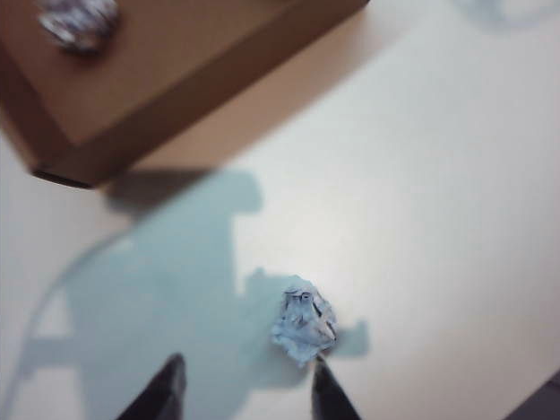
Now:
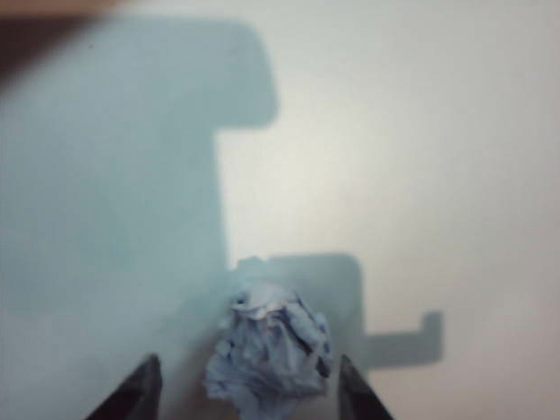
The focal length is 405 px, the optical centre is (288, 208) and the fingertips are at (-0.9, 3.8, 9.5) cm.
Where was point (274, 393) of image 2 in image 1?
[306, 343]
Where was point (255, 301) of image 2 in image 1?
[296, 287]
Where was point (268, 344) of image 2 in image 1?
[302, 310]
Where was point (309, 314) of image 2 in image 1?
[322, 299]
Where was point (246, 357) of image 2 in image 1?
[292, 320]
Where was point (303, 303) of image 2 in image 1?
[319, 293]
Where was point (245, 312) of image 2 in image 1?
[291, 293]
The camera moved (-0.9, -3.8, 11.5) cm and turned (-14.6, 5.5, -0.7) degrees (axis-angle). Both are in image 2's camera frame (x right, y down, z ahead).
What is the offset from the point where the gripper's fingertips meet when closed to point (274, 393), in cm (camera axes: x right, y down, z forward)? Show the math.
Same point in image 1: (306, 343)
Lens distortion: small
With the camera's turn undone = (306, 343) rotated by (14.6, -5.5, 0.7) degrees = (266, 235)
Shift in y = 235 - 393 = -158 px
Pixels from centre = 235 - 208 = 27 px
Depth = (focal length × move down - pixels from centre × move ahead) / shift = (405 × (-3.8) - 27 × 11.5) / (-158) = (-1539 - 310.5) / (-158) = -1849.5 / (-158) = 11.7 cm
Right of the camera = (x - centre x) × depth / focal length = (274 - 288) × 11.7 / 405 = -0.4 cm
Down from the camera = (y - centre y) × depth / focal length = (393 - 208) × 11.7 / 405 = 5.3 cm
Offset = (right, down, depth) - fingertips = (-0.4, 5.3, 11.7) - (-0.9, 3.8, 9.5) = (0.5, 1.5, 2.2) cm
Between the fingers? no
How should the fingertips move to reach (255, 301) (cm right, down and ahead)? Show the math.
Same point in image 1: (296, 287)
Lens distortion: small
With the camera's turn undone = (296, 287) rotated by (14.6, -5.5, 0.7) degrees = (257, 183)
Shift in y = 183 - 301 = -118 px
Pixels from centre = 183 - 208 = -25 px
Depth = (focal length × move down - pixels from centre × move ahead) / shift = (405 × (-3.8) - (-25) × 11.5) / (-118) = (-1539 - (-287.5)) / (-118) = -1251.5 / (-118) = 10.6 cm
Right of the camera = (x - centre x) × depth / focal length = (255 - 288) × 10.6 / 405 = -0.9 cm
Down from the camera = (y - centre y) × depth / focal length = (301 - 208) × 10.6 / 405 = 2.4 cm
Offset = (right, down, depth) - fingertips = (-0.9, 2.4, 10.6) - (-0.9, 3.8, 9.5) = (0.0, -1.4, 1.1) cm
Between the fingers? no
